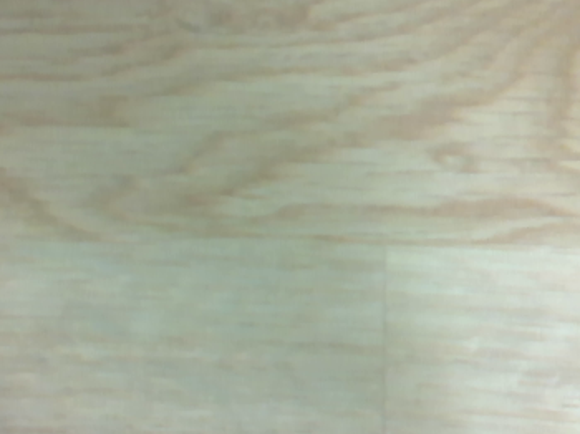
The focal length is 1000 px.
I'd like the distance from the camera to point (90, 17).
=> Point (90, 17) sits about 20.3 centimeters away.
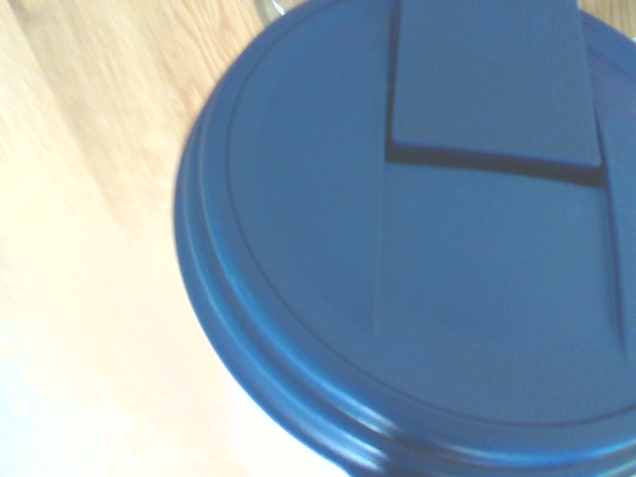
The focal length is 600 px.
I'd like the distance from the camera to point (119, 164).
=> Point (119, 164) sits about 34.4 centimeters away.
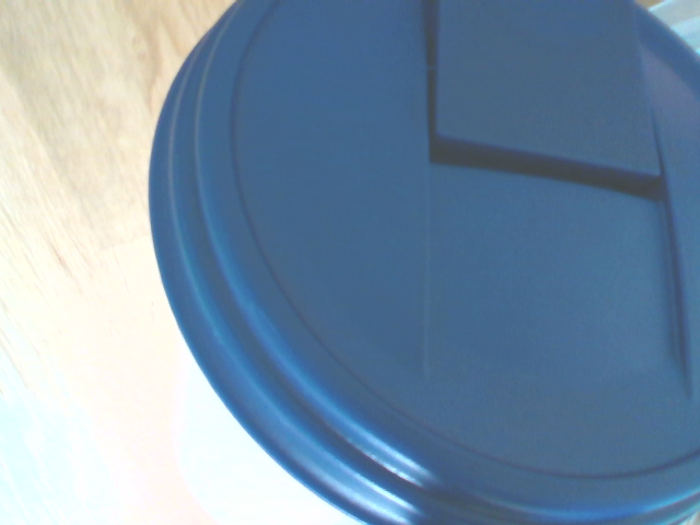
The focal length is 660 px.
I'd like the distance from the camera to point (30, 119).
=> Point (30, 119) sits about 31.2 centimeters away.
